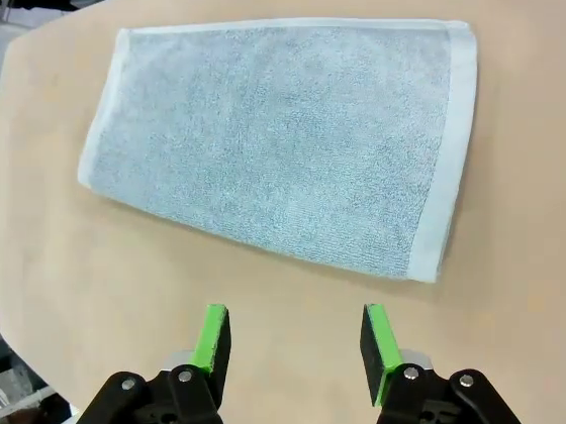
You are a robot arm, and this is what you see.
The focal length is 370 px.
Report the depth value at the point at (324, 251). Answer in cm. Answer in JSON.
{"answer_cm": 28}
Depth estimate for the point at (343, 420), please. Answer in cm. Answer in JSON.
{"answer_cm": 28}
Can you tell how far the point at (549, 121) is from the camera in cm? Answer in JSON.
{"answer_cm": 20}
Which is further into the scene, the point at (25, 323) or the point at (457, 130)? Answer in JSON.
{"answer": "point at (25, 323)"}
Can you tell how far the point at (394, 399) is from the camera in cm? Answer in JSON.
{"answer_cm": 9}
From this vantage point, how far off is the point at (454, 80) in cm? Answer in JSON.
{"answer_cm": 22}
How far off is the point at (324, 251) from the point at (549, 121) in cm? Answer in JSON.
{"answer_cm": 19}
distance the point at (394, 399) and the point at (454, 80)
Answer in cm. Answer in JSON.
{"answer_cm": 21}
